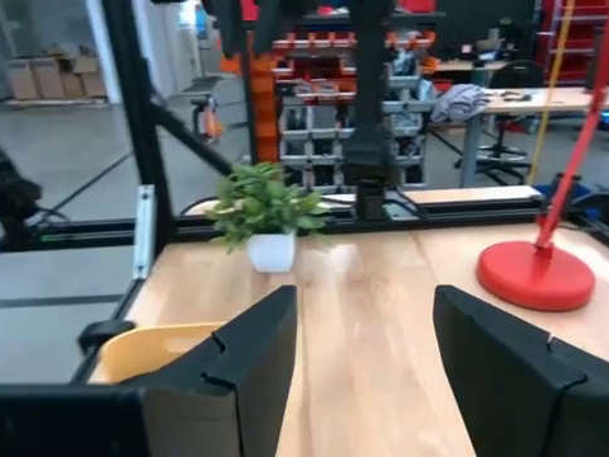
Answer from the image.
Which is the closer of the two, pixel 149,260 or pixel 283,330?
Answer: pixel 283,330
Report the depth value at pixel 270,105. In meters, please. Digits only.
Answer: 2.41
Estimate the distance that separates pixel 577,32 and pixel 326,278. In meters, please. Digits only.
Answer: 4.58
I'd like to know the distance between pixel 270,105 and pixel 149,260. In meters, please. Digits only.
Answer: 1.94
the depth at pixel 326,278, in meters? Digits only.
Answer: 0.59
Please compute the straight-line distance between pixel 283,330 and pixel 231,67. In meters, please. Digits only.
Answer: 2.67
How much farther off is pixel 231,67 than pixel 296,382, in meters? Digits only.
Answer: 2.11
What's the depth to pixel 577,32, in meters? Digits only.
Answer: 3.81
